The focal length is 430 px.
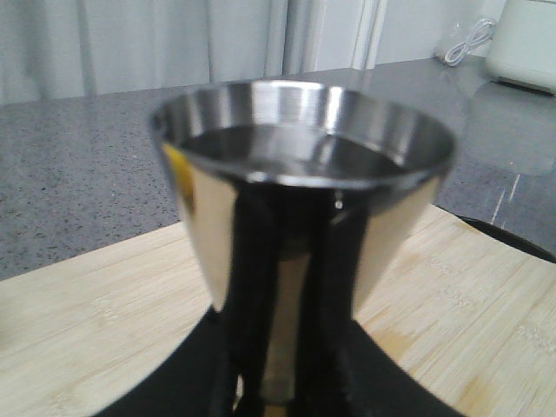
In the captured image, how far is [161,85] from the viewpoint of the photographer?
59.3 centimetres

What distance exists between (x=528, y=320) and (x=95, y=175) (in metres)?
0.316

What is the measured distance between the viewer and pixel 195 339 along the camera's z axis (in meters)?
0.083

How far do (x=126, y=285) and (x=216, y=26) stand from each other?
50.7 centimetres

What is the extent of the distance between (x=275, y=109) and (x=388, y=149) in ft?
0.083

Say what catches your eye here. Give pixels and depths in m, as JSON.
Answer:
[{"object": "white appliance", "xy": [526, 44], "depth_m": 0.840}, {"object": "jigger", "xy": [300, 166], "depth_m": 0.092}]

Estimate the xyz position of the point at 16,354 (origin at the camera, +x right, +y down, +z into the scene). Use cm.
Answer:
(-10.4, 6.5, 17.2)

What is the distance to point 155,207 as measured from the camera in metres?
0.317

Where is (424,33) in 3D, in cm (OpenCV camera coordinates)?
(34.5, -37.2, 102.1)

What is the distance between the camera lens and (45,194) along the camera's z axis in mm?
315

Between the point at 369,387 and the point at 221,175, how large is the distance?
0.144 feet

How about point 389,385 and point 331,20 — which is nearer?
point 389,385

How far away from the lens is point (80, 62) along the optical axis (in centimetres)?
52.5

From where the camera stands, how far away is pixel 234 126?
86mm

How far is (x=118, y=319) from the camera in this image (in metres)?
0.195

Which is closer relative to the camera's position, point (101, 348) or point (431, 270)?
point (101, 348)

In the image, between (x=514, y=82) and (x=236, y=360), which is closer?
(x=236, y=360)

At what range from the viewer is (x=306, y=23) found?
29.64 inches
